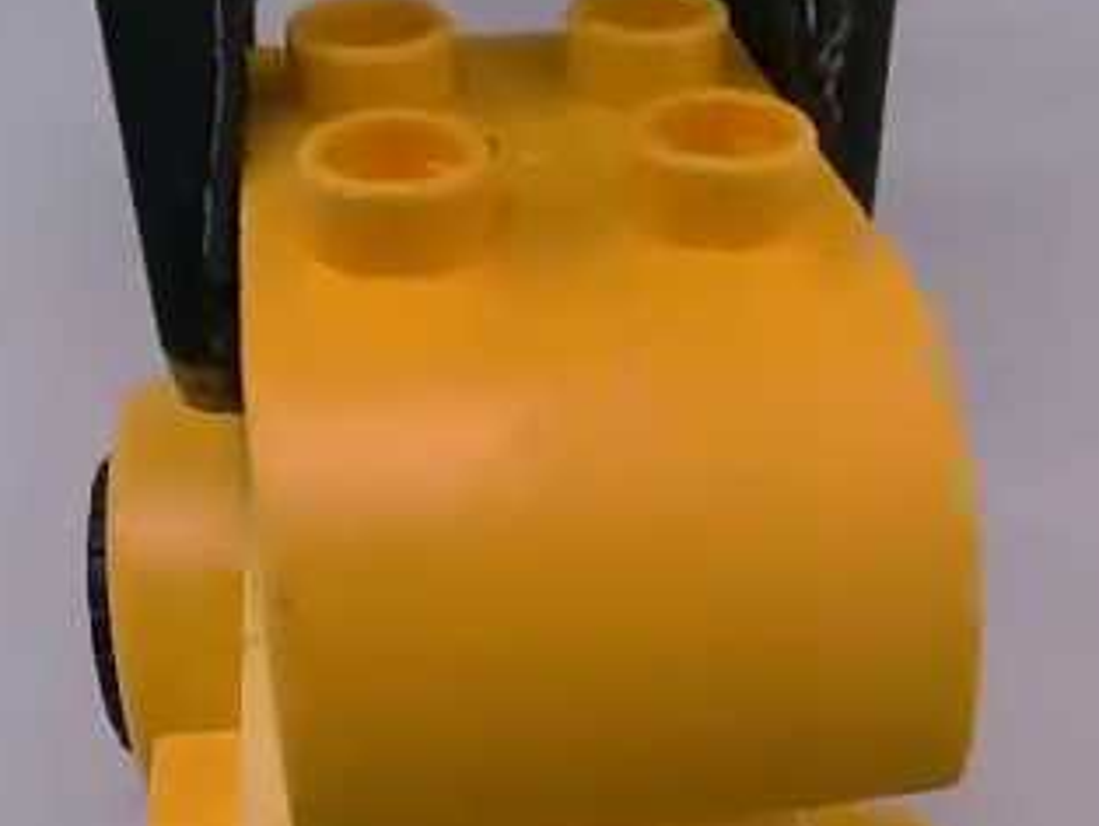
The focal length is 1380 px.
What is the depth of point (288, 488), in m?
0.062
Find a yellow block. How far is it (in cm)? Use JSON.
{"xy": [614, 523], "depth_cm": 6.3}
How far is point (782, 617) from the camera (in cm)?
6.5
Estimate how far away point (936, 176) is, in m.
0.185
